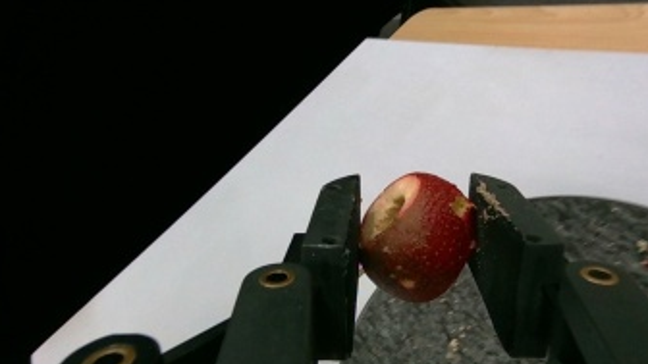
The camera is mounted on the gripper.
Quick check: width of the fruit near <417, 232>?

1.0 inches

In this picture, how far from the camera is the fruit near <417, 232>?

3.7 inches

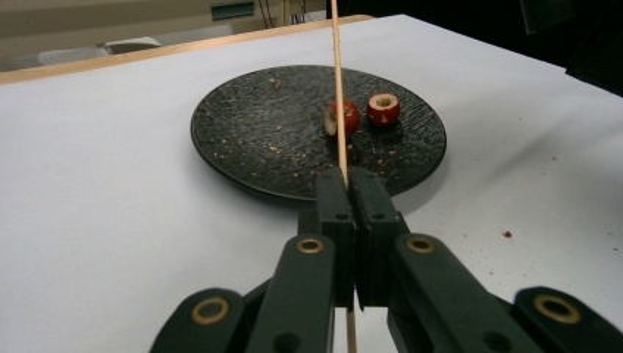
In this picture, how far from the camera is the round black plate near <262, 141>?

10.0 inches

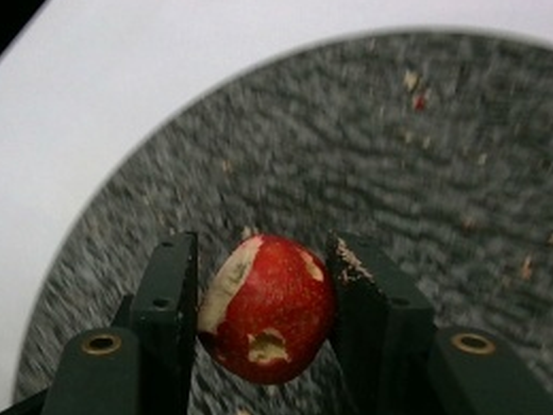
In this picture, how far from the camera is the round black textured plate near <462, 145>?

5.4 inches

